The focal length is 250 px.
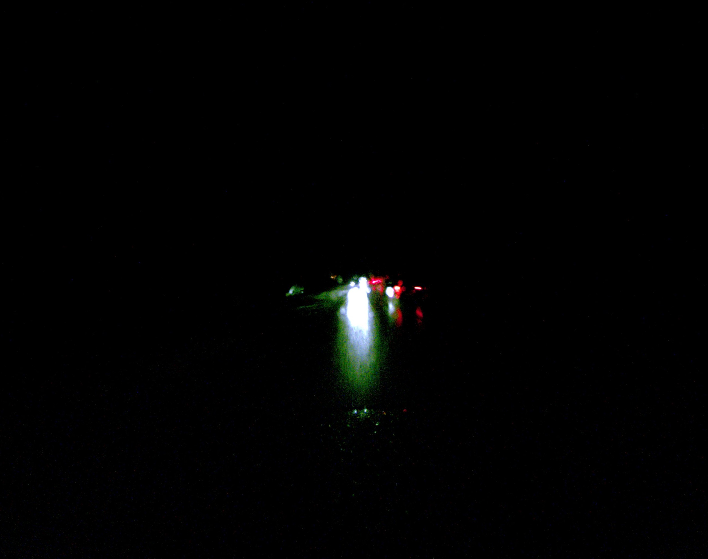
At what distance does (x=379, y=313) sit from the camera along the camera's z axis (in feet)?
39.0

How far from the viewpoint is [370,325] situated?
906cm

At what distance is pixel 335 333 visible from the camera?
804 centimetres

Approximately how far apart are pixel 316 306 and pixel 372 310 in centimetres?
474

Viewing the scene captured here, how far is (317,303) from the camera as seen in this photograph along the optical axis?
711 inches

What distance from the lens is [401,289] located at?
1430cm

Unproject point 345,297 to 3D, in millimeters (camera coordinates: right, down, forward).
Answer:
(-868, 1389, 22853)

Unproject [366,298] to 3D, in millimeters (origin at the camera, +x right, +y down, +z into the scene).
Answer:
(982, 1339, 20951)

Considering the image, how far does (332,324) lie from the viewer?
9.35 metres

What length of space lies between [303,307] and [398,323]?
28.7 ft

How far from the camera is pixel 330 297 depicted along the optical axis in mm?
23581

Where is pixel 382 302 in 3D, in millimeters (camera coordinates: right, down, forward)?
(1851, 1381, 17127)

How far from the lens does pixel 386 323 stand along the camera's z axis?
30.2 ft

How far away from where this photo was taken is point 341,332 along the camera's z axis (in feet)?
26.6
